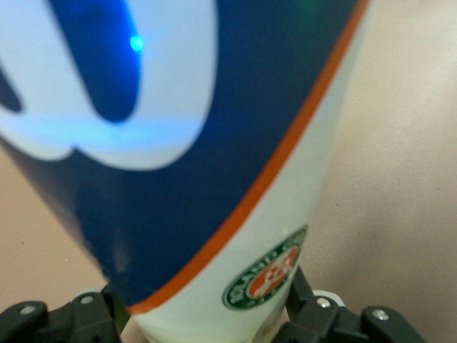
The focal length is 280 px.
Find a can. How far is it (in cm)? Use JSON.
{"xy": [235, 163], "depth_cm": 8.8}
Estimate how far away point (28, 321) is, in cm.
7.6
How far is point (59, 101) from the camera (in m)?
0.080
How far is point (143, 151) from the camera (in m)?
0.083
